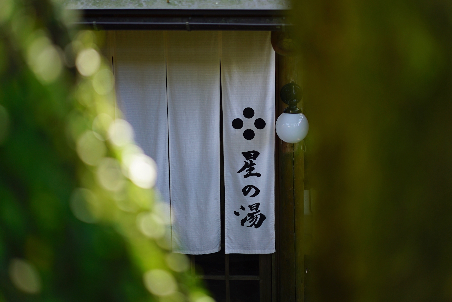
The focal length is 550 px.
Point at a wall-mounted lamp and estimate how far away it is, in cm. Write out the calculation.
Pixel: (292, 115)
Edges: (291, 83), (292, 143)
Span in pixels = sqrt((292 - 291)^2 + (143 - 83)^2) = 60 px
Real span ≈ 39.8 cm
Distance = focal length * real span / span in pixels = 550 * 39.8 / 60 = 364.8 cm
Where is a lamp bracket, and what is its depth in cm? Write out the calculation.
Pixel: (291, 97)
Edges: (290, 83), (293, 113)
Span in pixels = sqrt((293 - 290)^2 + (113 - 83)^2) = 30 px
Real span ≈ 20.2 cm
Distance = focal length * real span / span in pixels = 550 * 20.2 / 30 = 370.3 cm
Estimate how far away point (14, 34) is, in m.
1.338
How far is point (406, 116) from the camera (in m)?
1.304
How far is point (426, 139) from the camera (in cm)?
130.7
